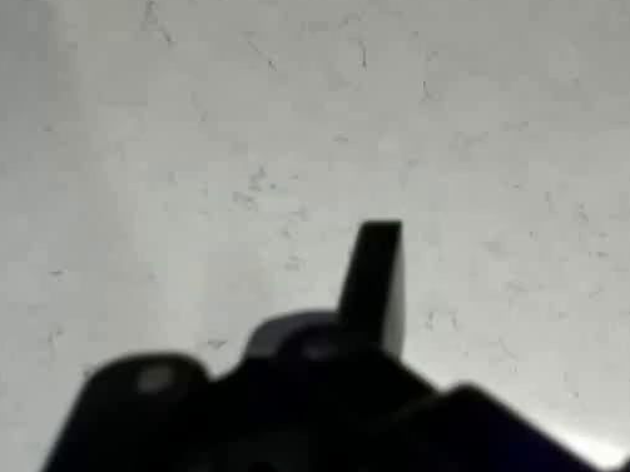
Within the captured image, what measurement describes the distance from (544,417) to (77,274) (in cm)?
25.3

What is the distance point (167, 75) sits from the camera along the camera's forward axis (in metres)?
0.457

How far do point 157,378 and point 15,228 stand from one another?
1.380ft

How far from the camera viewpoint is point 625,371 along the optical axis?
447 mm

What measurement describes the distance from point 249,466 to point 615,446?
1.274ft

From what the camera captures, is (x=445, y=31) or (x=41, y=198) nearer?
(x=445, y=31)

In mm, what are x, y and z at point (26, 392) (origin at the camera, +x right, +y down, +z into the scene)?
(-153, 83, 545)

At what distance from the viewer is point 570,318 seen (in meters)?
0.446

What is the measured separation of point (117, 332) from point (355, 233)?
0.471ft

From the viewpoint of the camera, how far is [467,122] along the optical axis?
425mm

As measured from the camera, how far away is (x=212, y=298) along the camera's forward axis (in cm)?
49.5

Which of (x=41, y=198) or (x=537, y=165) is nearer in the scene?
(x=537, y=165)

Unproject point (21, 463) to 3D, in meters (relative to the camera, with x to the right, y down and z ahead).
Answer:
(-0.159, 0.125, 0.562)

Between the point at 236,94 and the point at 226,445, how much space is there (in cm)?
35.0

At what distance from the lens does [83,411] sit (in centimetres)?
11.0

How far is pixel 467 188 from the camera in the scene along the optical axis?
1.433 ft

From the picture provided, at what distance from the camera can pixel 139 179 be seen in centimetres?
48.1

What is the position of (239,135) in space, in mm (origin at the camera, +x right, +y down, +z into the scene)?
(-36, -49, 458)

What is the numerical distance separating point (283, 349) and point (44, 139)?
39.6 cm

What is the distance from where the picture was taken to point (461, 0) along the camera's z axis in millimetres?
405
